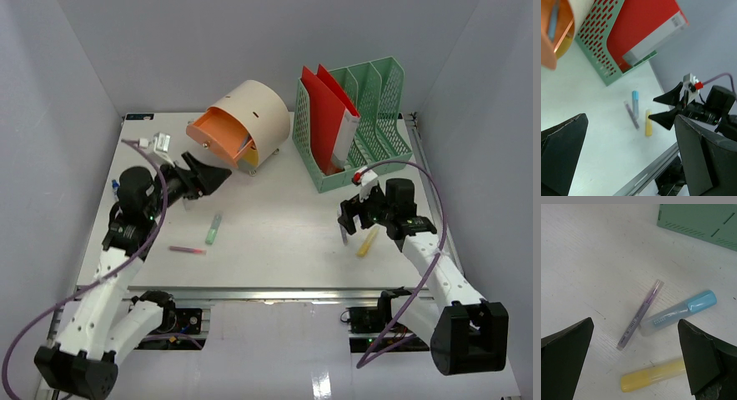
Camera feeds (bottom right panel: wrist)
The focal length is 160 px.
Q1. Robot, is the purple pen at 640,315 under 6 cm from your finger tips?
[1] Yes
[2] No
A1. 2

